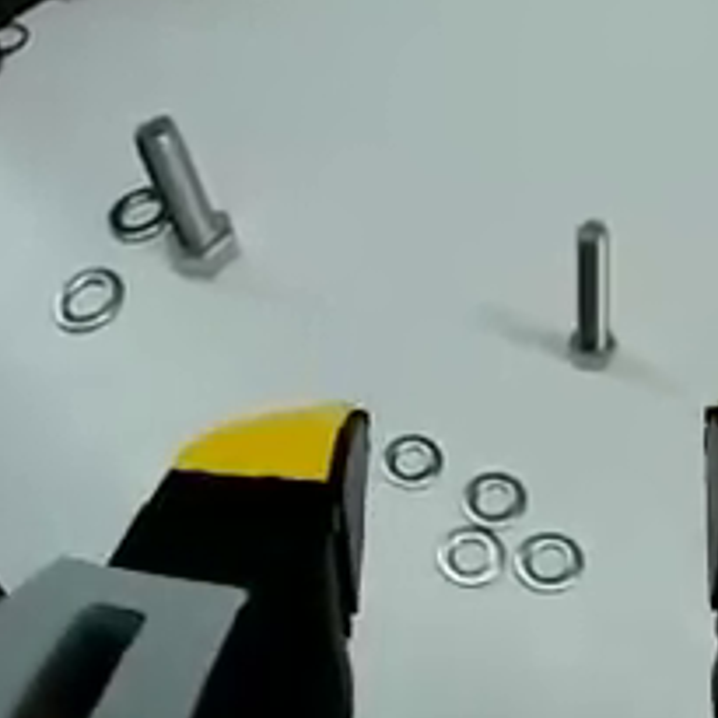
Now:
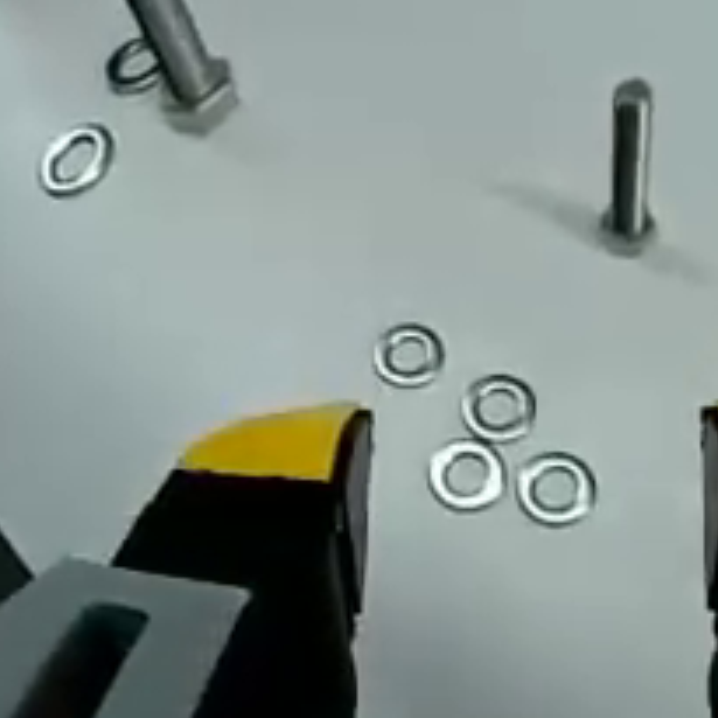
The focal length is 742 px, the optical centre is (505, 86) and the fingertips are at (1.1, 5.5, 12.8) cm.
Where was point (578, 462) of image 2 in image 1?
[566, 541]
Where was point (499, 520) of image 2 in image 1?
[498, 591]
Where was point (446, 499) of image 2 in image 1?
[451, 576]
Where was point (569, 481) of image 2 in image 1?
[559, 556]
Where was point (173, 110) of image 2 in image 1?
[180, 256]
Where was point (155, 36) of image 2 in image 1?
[166, 190]
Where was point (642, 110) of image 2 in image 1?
[601, 245]
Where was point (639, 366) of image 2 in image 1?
[617, 457]
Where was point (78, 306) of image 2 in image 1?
[101, 429]
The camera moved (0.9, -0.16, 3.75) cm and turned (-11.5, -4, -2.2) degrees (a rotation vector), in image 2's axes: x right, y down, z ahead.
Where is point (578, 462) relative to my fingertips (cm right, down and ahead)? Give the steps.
In image 1: (566, 541)
Lens distortion: too large to triangulate
Depth by eye ≈ 16.7 cm
Right of the camera ≈ 1.8 cm
Down from the camera ≈ 9.4 cm
Offset = (right, down, depth) - fingertips = (1.8, 9.4, 16.7) - (1.1, 5.5, 12.8) = (0.7, 3.9, 3.9) cm
Between the fingers? no
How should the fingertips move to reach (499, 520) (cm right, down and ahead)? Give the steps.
In image 1: (498, 591)
Lens distortion: too large to triangulate
Depth by eye ≈ 15.8 cm
Right of the camera ≈ -0.2 cm
Down from the camera ≈ 10.5 cm
Offset = (right, down, depth) - fingertips = (-0.2, 10.5, 15.8) - (1.1, 5.5, 12.8) = (-1.3, 5.0, 3.0) cm
Between the fingers? no
